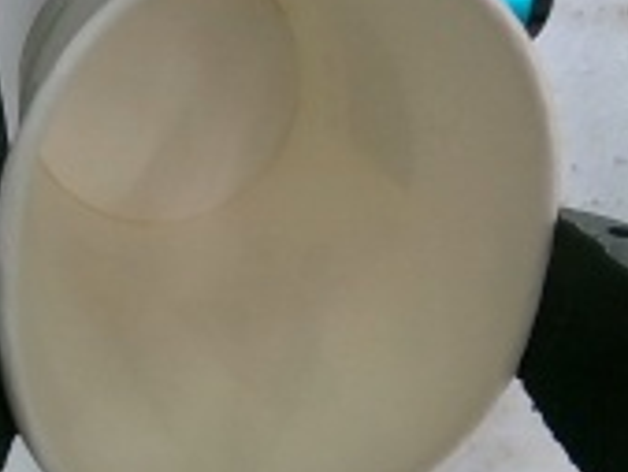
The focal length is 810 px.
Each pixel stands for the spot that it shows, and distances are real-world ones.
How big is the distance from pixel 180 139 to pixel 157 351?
4.8 centimetres

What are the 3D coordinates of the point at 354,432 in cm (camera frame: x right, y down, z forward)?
(0.5, 2.7, 11.0)

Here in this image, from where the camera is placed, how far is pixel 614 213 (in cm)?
24.1

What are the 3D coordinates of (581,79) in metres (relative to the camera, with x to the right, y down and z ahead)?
(0.077, -0.045, 0.252)

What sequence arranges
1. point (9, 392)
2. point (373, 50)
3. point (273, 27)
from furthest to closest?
point (273, 27) → point (373, 50) → point (9, 392)

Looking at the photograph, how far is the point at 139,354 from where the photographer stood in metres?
0.11

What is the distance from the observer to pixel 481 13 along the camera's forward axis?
9.1 centimetres

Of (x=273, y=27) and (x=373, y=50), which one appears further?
(x=273, y=27)

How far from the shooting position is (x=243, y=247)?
0.476ft

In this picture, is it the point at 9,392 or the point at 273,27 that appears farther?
the point at 273,27

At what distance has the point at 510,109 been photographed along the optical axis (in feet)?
0.33

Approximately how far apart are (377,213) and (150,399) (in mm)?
47

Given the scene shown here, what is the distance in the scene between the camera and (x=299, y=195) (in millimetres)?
145

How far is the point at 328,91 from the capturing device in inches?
5.32

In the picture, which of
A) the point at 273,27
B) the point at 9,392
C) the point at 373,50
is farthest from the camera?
the point at 273,27

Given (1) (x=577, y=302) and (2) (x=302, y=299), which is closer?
(1) (x=577, y=302)

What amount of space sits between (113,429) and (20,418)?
1.4 cm

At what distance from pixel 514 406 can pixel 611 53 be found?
0.11 metres

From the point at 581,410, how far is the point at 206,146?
8.3cm

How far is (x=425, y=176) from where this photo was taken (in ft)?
0.39

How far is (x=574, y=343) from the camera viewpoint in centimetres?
9.9

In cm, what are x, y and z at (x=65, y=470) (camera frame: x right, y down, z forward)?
(-2.7, 2.6, 8.4)
